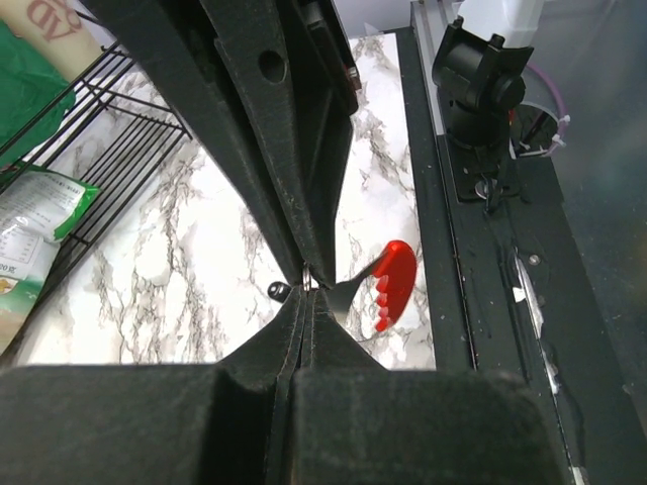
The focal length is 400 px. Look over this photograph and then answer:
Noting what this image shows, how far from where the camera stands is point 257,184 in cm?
14.0

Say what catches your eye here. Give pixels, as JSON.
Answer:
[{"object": "small keyring", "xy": [306, 282]}, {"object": "red key", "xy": [394, 283]}]

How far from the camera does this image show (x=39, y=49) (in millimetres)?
420

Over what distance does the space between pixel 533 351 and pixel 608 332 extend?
0.071 m

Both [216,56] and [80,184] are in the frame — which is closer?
[216,56]

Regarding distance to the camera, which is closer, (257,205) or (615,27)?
(257,205)

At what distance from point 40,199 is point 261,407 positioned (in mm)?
523

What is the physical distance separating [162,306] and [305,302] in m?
0.388

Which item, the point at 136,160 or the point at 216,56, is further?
the point at 136,160

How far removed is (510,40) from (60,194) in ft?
1.678

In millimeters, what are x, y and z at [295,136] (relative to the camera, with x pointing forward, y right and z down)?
(133, -10, -37)

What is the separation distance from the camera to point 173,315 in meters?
0.456

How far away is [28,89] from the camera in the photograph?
39.6 centimetres

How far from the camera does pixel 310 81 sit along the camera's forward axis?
0.153m

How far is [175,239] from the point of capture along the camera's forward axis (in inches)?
20.05

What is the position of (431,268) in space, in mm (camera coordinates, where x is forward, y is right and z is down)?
(438, 116, 23)

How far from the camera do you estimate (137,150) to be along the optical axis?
599 mm

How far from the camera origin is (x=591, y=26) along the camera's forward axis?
0.567 meters
